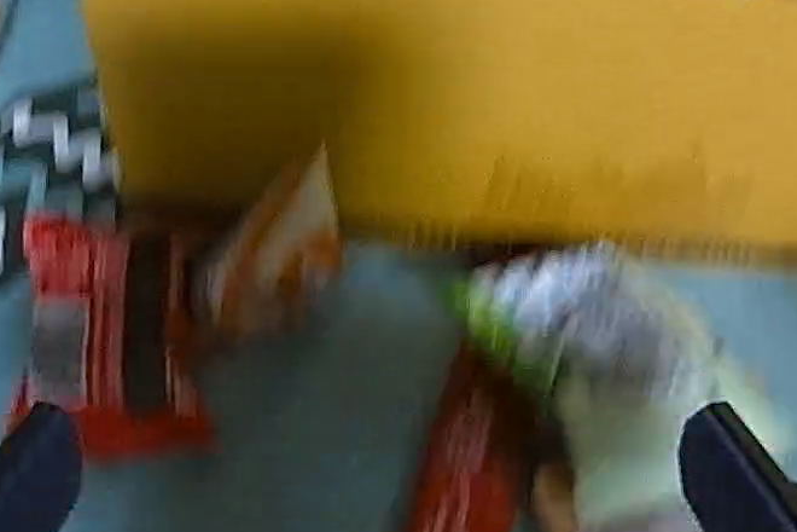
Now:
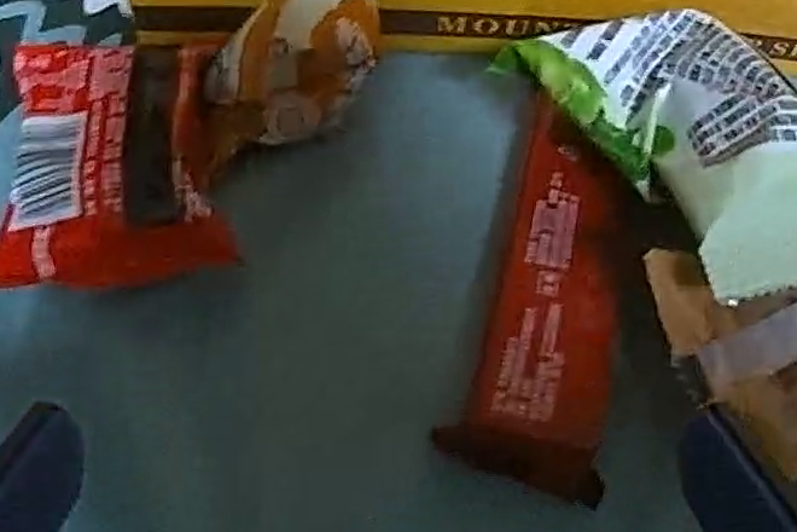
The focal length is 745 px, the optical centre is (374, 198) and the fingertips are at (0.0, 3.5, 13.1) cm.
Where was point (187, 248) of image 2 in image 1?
[173, 429]
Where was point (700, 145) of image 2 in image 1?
[592, 388]
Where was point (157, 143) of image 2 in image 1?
[151, 343]
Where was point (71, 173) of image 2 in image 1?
[79, 358]
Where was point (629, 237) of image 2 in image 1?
[527, 456]
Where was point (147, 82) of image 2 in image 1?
[142, 281]
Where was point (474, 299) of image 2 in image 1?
[404, 481]
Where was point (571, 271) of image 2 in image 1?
[481, 474]
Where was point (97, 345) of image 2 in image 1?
[98, 499]
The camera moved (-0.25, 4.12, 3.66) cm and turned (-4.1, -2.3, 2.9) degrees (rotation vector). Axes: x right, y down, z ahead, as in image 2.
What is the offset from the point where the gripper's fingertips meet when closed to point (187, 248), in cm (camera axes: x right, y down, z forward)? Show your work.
In image 1: (173, 429)
Lens distortion: too large to triangulate
Estimated depth ≈ 15.8 cm
Right of the camera = (x - centre x) * depth / focal length = (187 - 374) * 15.8 / 745 = -4.0 cm
Down from the camera = (y - centre y) * depth / focal length = (248 - 198) * 15.8 / 745 = 1.1 cm
Offset = (right, down, depth) - fingertips = (-4.0, 1.1, 15.8) - (0.0, 3.5, 13.1) = (-4.0, -2.4, 2.7) cm
Between the fingers? no
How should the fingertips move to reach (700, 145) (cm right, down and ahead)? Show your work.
In image 1: (592, 388)
Lens distortion: too large to triangulate
Estimated depth ≈ 13.8 cm
Right of the camera ≈ 6.5 cm
Down from the camera ≈ -1.0 cm
Offset = (right, down, depth) - fingertips = (6.5, -1.0, 13.8) - (0.0, 3.5, 13.1) = (6.5, -4.5, 0.7) cm
Between the fingers? no
